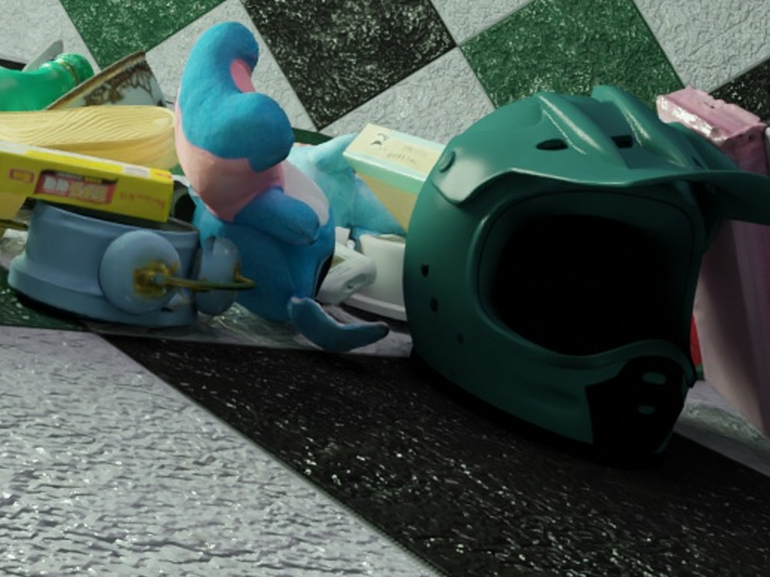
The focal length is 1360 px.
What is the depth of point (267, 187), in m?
0.81
